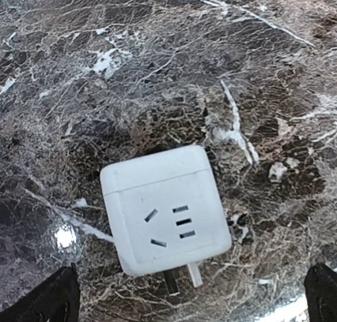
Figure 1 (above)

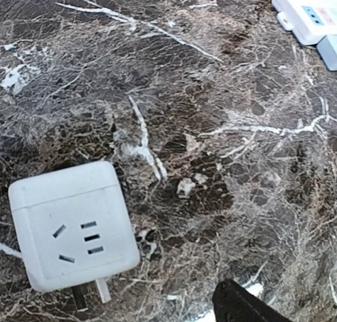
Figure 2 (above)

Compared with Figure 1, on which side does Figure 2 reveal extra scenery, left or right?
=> Right.
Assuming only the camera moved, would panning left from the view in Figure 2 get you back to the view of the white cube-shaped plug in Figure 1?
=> Yes.
